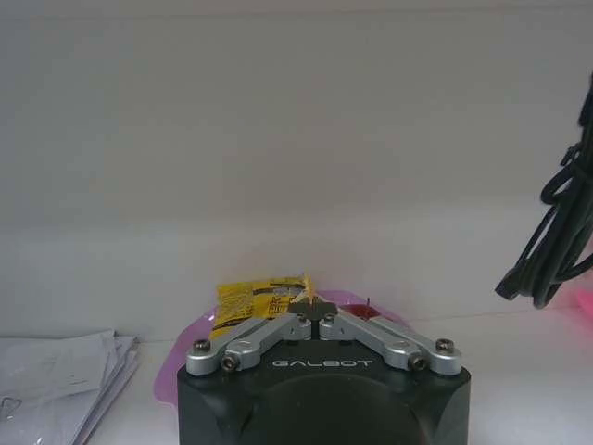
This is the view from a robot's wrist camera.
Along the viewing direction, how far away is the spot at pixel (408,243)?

about 45.4 cm

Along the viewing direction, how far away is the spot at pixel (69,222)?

about 41.5 cm

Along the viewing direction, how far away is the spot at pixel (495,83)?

about 40.0 cm

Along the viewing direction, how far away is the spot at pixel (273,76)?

about 38.2 cm

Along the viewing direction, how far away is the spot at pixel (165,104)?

about 38.4 cm

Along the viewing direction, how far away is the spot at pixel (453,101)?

about 40.3 cm

